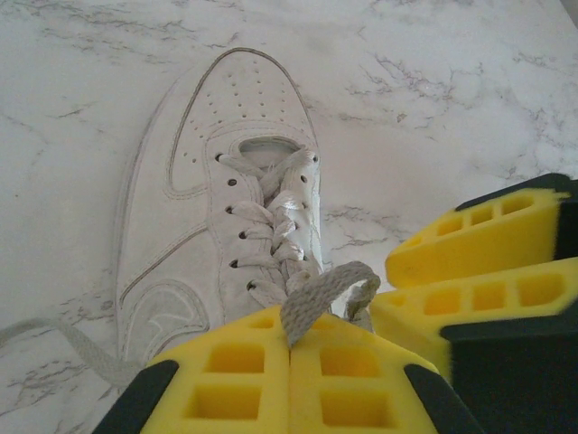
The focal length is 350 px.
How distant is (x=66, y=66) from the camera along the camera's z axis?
7.93 inches

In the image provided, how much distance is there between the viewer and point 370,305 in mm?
118

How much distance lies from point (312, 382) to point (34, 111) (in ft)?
0.68

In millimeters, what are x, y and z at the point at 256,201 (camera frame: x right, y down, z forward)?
(-12, -6, 138)

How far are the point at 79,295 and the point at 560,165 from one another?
450 millimetres

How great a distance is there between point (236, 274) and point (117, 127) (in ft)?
0.45

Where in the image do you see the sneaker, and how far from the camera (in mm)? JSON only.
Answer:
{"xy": [208, 198], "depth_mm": 144}

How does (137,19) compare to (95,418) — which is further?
(137,19)

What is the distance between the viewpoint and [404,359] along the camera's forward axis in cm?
6.6

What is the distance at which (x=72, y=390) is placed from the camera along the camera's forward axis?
0.511 feet

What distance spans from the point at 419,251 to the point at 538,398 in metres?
0.07

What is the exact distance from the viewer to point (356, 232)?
24.2 cm

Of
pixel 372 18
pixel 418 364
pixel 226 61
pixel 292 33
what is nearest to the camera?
pixel 418 364

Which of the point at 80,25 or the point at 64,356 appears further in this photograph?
the point at 80,25

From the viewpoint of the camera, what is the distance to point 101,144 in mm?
195

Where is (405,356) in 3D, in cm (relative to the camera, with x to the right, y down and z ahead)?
(2.3, 2.7, 6.7)

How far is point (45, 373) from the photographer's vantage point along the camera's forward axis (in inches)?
6.06

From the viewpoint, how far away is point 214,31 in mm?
251
